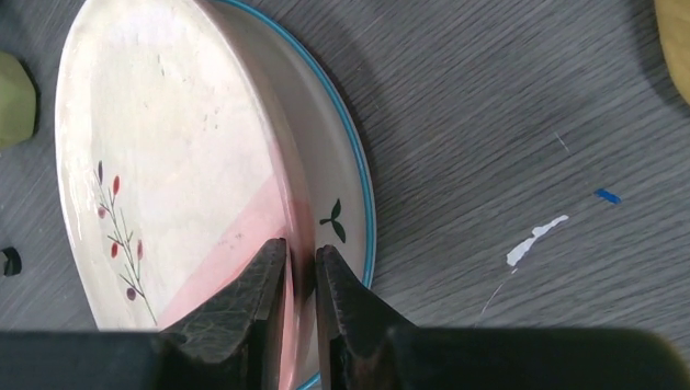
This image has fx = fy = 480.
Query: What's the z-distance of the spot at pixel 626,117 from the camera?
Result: It's 0.158 m away.
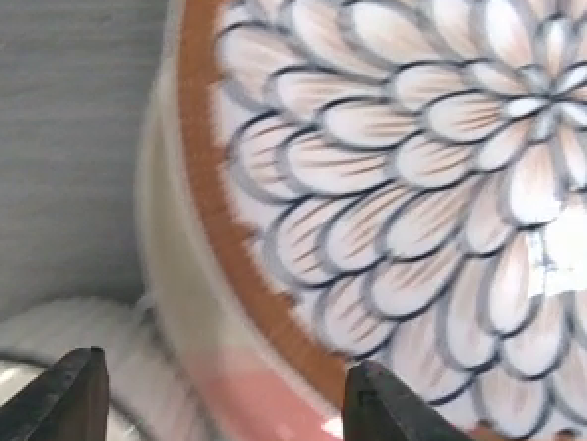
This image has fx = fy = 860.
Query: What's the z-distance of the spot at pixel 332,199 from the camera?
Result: It's 0.242 m away.
